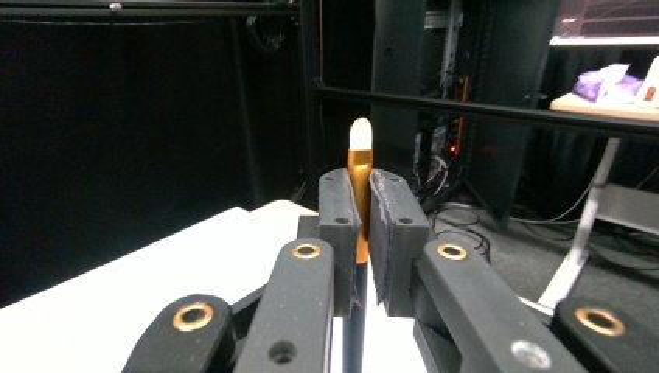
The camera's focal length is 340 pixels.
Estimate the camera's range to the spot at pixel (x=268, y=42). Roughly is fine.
Roughly 1.3 meters
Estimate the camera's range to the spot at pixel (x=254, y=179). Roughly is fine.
Roughly 1.4 meters
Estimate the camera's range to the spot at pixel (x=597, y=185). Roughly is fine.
Roughly 1.3 meters
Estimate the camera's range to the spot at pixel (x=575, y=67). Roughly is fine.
Roughly 1.4 meters
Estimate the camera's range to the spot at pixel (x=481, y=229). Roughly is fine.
Roughly 1.8 meters
